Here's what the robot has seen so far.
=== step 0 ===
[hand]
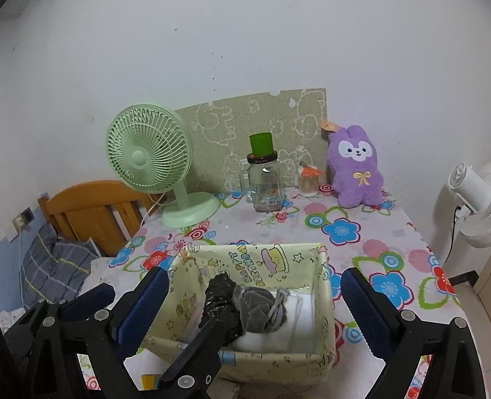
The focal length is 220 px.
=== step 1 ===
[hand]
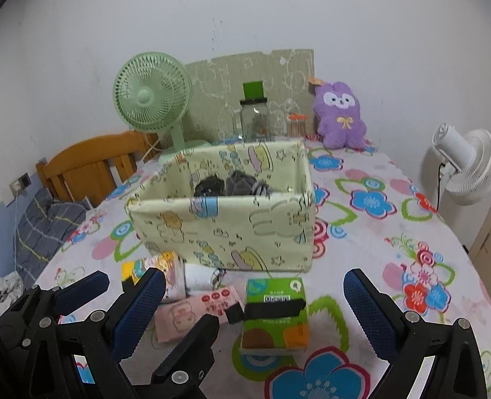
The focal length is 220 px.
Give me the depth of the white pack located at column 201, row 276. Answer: Somewhere near 21.6 centimetres.
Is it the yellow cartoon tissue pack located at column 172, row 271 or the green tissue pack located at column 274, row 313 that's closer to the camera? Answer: I'd say the green tissue pack.
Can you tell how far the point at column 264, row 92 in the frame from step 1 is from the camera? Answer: I'd say 61.7 centimetres.
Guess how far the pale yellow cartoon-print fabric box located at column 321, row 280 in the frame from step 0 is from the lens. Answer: It's 21.5 centimetres away.
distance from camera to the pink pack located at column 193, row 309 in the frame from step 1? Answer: Estimated at 19.0 centimetres.
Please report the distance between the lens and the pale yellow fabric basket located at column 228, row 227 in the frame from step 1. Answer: About 19.8 centimetres.
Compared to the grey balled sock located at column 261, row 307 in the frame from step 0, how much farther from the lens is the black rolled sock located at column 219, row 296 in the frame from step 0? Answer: by 5.0 centimetres
